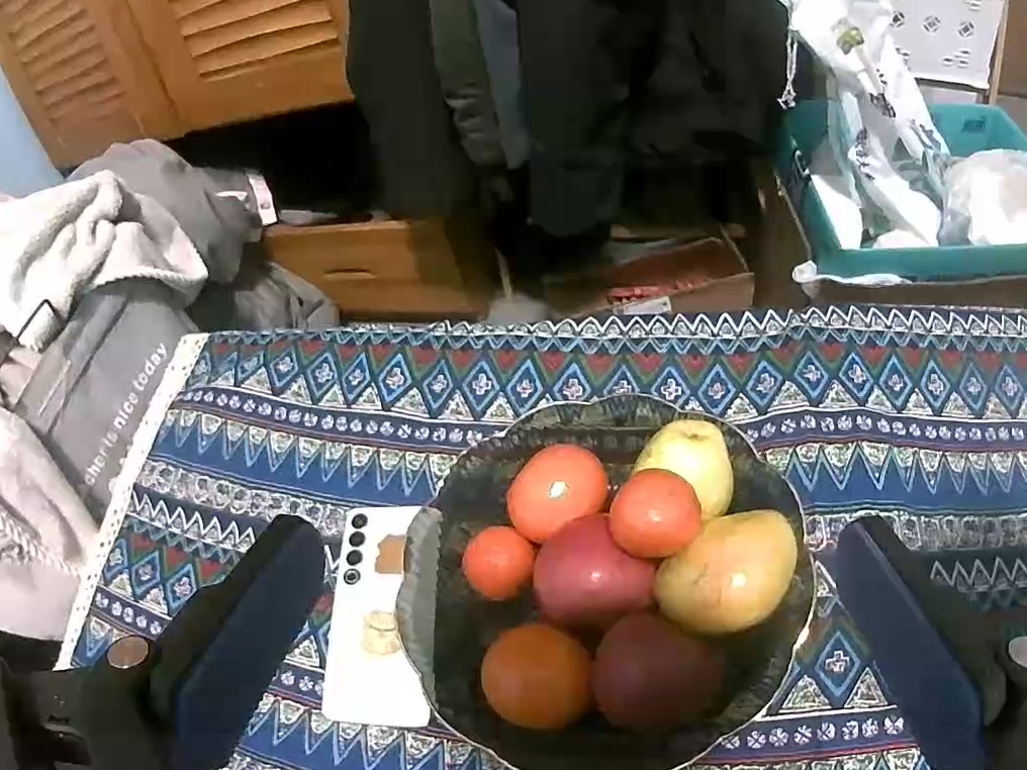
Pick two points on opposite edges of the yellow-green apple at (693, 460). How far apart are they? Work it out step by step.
True span ≈ 5.6 cm
Edges: (654, 434), (733, 487)
Span in the image = √((733 − 654)² + (487 − 434)²) = 95 px
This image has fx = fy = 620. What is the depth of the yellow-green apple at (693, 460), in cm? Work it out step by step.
Depth = focal length × true span / span in the image = 620 × 5.6 / 95 = 36.5 cm
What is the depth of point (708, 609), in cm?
28.5
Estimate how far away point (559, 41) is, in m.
0.502
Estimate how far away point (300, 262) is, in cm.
93.0
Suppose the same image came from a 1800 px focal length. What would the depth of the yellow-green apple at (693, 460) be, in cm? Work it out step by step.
Depth = focal length × true span / span in the image = 1800 × 5.6 / 95 = 106.1 cm
